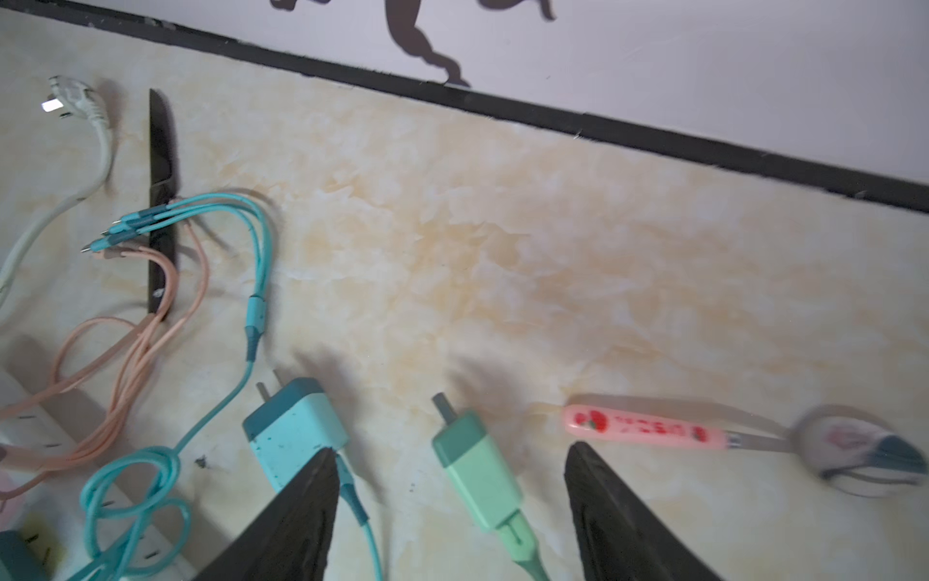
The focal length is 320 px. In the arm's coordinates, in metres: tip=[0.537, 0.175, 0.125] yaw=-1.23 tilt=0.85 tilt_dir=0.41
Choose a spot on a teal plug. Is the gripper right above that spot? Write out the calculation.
Teal plug: at (469, 454)
Where the gripper would land: (465, 447)
Offset right in the picture ≈ 0.001 m
Offset up in the picture ≈ -0.003 m
Picture right, in the arm's axes = (cos(yaw), sin(yaw)) = (cos(-1.23), sin(-1.23)) = (0.334, -0.942)
Picture up, in the arm's axes = (-sin(yaw), cos(yaw)) = (0.942, 0.334)
Move = offset right × picture right + offset up × picture up = 0.001 × (0.334, -0.942) + (-0.003) × (0.942, 0.334) = (-0.002, -0.002) m
New position = tip + move = (0.537, 0.175) + (-0.002, -0.002) = (0.535, 0.173) m
Distance to move = √((-0.002)² + (-0.002)²) = 0.003 m
Lined up (within 0.02 m)? 0.003 < 0.02, so yes
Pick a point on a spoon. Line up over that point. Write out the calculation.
Spoon: at (830, 428)
Where the gripper would land: (465, 447)
Offset right in the picture ≈ 0.195 m
Offset up in the picture ≈ 0.009 m
Picture right, in the arm's axes = (cos(yaw), sin(yaw)) = (cos(-1.23), sin(-1.23)) = (0.334, -0.942)
Picture up, in the arm's axes = (-sin(yaw), cos(yaw)) = (0.942, 0.334)
Move = offset right × picture right + offset up × picture up = 0.195 × (0.334, -0.942) + 0.009 × (0.942, 0.334) = (0.074, -0.181) m
New position = tip + move = (0.537, 0.175) + (0.074, -0.181) = (0.611, -0.006) m
Distance to move = √(0.074² + (-0.181)²) = 0.196 m
Lined up before the move (within 0.02 m)? 0.196 ≥ 0.02, so no
